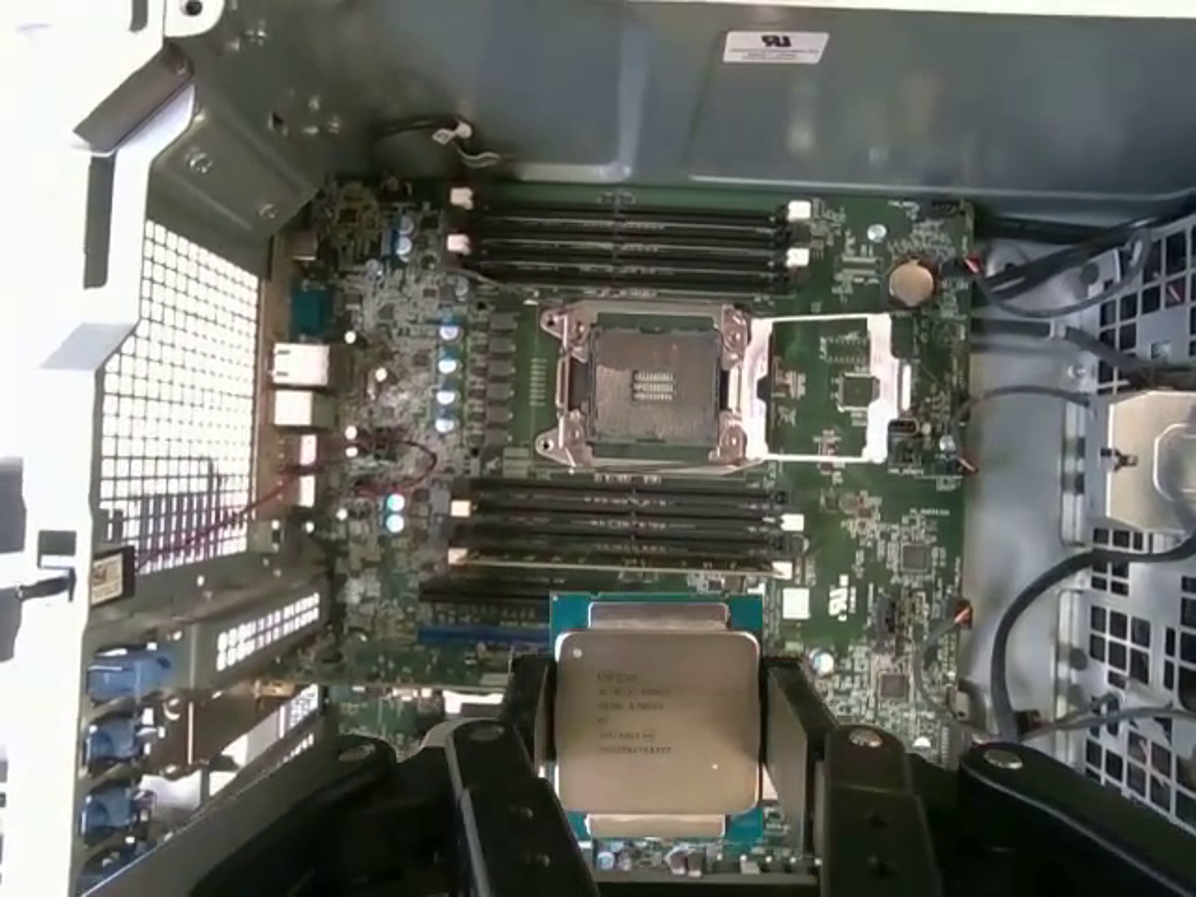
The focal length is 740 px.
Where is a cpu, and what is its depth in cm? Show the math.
Pixel: (660, 720)
Edge pixels: (650, 593), (650, 838)
Span in the image = 838 - 593 = 245 px
Real span: about 5.2 cm
Depth = focal length * real span / span in the image = 740 * 5.2 / 245 = 15.7 cm
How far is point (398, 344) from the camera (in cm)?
33.4
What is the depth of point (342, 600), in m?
0.334
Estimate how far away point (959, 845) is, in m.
0.102
